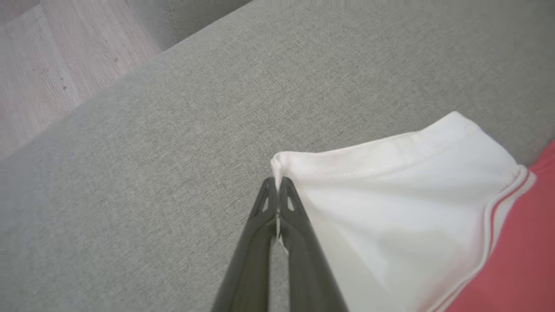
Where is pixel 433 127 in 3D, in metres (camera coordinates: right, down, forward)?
(0.109, -0.026, 0.144)

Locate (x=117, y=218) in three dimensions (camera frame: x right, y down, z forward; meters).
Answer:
(-0.112, 0.037, 0.145)

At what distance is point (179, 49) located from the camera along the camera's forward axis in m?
0.176

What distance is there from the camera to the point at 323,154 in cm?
14.0

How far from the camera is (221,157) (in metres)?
0.149

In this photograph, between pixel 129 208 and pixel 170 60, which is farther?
pixel 170 60

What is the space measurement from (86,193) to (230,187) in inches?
4.32

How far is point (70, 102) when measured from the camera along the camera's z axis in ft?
1.855

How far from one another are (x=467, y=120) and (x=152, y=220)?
23.0 centimetres

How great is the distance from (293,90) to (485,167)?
13.9cm

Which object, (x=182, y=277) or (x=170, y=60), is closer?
(x=182, y=277)

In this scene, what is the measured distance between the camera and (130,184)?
150 millimetres

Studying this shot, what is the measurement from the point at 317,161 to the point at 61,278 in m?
0.195

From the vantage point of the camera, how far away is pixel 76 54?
590mm

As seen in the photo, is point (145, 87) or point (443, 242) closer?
point (443, 242)

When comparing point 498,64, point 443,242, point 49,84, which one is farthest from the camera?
point 49,84

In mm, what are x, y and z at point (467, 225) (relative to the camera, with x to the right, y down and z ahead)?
(120, 38, 128)

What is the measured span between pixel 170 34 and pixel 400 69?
0.340 metres

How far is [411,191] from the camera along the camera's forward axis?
13.3 cm

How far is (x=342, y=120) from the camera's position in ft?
0.487

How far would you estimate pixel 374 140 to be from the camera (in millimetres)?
144

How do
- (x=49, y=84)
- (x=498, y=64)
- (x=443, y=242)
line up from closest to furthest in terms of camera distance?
(x=443, y=242) < (x=498, y=64) < (x=49, y=84)

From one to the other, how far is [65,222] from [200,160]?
11.0 cm
